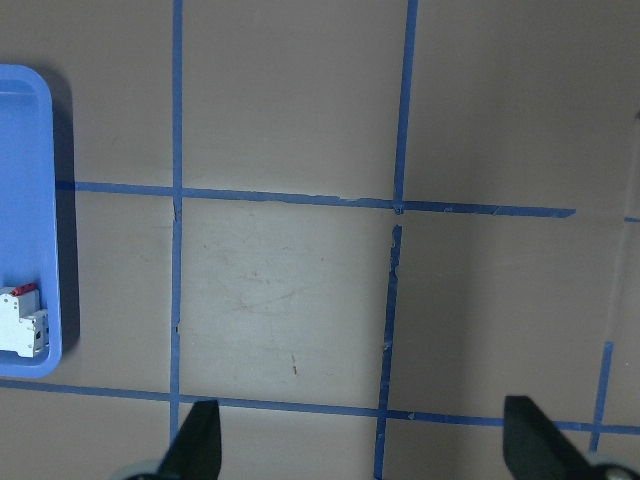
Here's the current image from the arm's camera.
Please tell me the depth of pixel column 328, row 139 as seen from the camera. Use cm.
Pixel column 328, row 139 sits about 49.2 centimeters away.
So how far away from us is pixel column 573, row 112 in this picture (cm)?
I'd estimate 47.6 centimeters.
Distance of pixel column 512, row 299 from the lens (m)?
Looks like 0.506 meters.
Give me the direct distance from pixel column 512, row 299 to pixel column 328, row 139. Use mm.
Close to 265 millimeters.
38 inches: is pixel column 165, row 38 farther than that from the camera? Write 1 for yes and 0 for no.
0
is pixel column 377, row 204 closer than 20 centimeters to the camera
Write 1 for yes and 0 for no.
0
